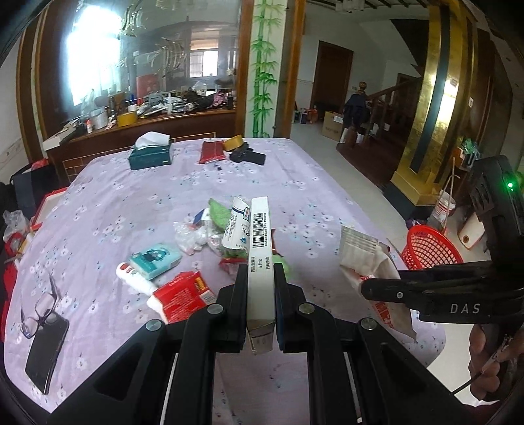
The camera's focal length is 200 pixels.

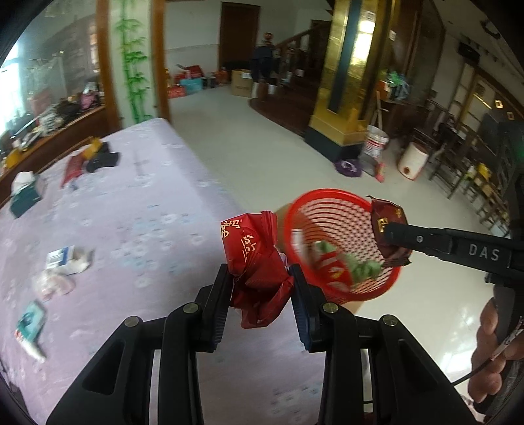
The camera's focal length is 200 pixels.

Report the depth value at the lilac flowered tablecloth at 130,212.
318 millimetres.
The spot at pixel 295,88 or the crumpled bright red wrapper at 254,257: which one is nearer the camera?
The crumpled bright red wrapper at 254,257.
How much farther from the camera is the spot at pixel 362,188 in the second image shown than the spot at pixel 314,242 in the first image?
1278 millimetres.
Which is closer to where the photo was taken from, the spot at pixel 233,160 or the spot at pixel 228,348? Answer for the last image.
The spot at pixel 228,348.
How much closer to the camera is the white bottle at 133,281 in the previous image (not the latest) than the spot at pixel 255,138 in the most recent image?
1789 millimetres.
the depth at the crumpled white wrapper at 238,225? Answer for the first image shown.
154 millimetres.
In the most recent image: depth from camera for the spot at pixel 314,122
1849 millimetres.
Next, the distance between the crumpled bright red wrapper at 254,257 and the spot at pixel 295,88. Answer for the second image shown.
3123 millimetres.
